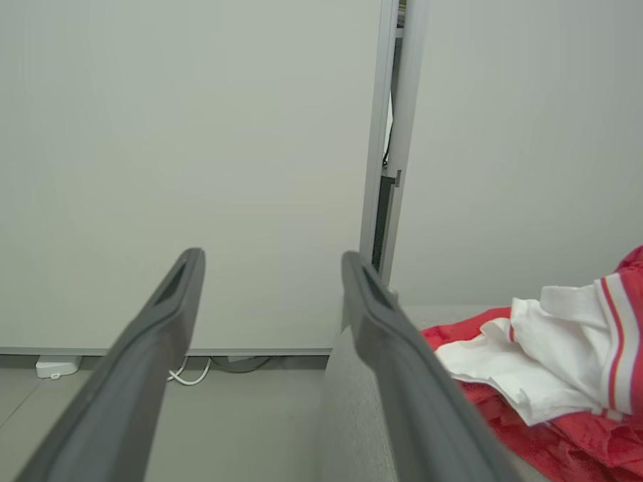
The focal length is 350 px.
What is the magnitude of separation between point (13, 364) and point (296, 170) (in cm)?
87.5

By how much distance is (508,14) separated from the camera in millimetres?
626

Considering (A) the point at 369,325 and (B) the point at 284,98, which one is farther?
(B) the point at 284,98

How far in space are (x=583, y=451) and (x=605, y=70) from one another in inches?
27.80

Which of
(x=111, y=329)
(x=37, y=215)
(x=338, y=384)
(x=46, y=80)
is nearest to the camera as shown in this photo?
(x=338, y=384)

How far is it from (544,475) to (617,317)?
12.7 cm

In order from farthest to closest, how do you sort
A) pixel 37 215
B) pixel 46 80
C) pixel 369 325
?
pixel 37 215 > pixel 46 80 > pixel 369 325

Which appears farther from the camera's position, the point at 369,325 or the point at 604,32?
the point at 604,32

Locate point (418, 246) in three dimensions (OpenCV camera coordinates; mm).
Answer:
(203, 12, 774)

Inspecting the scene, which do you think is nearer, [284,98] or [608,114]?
[284,98]

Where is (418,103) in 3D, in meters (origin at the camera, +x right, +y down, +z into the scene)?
(0.175, -0.253, 0.666)

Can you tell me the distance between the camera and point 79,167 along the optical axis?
0.62 meters

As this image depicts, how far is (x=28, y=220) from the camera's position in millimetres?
640

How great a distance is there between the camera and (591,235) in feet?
2.64

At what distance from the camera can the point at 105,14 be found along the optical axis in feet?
1.78

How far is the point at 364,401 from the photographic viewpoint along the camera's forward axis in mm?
373

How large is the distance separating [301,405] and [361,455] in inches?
18.96

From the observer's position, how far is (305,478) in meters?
0.61

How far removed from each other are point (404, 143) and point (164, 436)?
0.75 meters

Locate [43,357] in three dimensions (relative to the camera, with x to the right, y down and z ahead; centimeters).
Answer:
(-69.0, 29.2, 77.0)

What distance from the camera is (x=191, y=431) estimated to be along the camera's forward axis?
0.68 metres

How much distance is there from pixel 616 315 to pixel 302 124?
1.746 feet

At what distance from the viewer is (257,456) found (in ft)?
2.12
